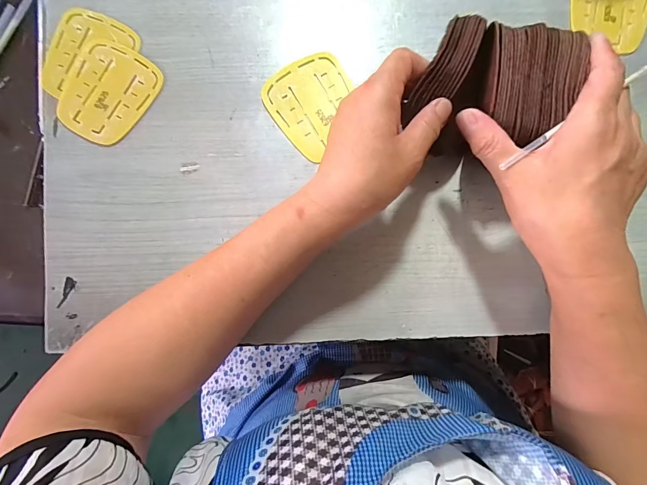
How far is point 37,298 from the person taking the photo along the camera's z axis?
28.5cm

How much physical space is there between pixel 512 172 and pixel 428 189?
82 mm

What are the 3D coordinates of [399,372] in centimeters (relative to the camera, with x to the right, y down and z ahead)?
(7.5, 12.7, 33.8)

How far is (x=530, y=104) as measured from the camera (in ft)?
0.774

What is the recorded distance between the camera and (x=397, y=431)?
0.734ft

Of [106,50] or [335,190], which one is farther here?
[106,50]

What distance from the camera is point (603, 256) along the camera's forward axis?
21.3 centimetres

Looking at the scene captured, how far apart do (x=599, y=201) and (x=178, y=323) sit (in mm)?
271

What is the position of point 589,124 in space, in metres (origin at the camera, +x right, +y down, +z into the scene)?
(0.159, -0.071, 0.207)

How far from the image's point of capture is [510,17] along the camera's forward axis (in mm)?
314

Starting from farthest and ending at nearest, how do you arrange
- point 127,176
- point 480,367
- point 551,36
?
point 480,367 > point 127,176 > point 551,36

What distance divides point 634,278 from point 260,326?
10.50 inches

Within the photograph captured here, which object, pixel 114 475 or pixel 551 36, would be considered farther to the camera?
pixel 551 36

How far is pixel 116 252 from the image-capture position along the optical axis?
0.291 metres

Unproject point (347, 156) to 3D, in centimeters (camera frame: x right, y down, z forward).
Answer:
(1.5, -5.5, 21.9)

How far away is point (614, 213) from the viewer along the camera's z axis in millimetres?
213

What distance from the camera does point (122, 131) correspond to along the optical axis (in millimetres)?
295

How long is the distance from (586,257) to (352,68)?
0.764 feet

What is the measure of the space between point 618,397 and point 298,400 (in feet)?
0.803

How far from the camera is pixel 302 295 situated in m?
0.297

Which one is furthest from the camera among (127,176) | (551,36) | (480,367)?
(480,367)

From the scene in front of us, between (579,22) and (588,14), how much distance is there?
12 millimetres
